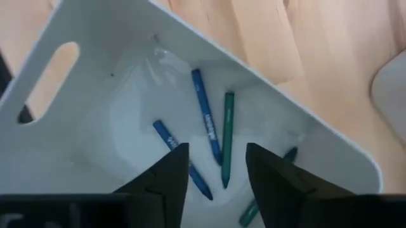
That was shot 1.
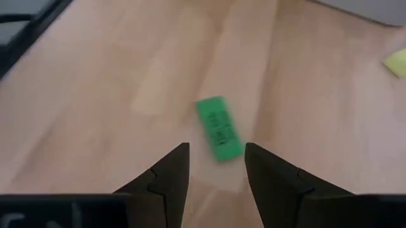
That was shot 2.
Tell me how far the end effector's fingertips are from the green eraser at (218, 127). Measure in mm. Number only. 38
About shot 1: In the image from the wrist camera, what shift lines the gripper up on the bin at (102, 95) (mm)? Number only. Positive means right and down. [-98, -10]
